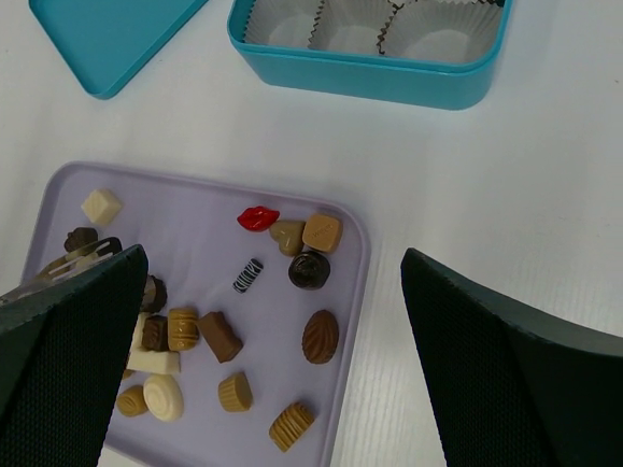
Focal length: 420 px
To slide the teal lid toward the white paper cup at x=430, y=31, which way do I push it, left or right, from the camera's view? Return JSON.
=> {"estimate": "right"}
Which side, left or right, should the arm veer to deliberately nudge the teal lid? Return JSON.
=> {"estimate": "left"}
If you had to point to where the white paper cup isn't, would you point left or right of centre? Return JSON.
=> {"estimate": "left"}
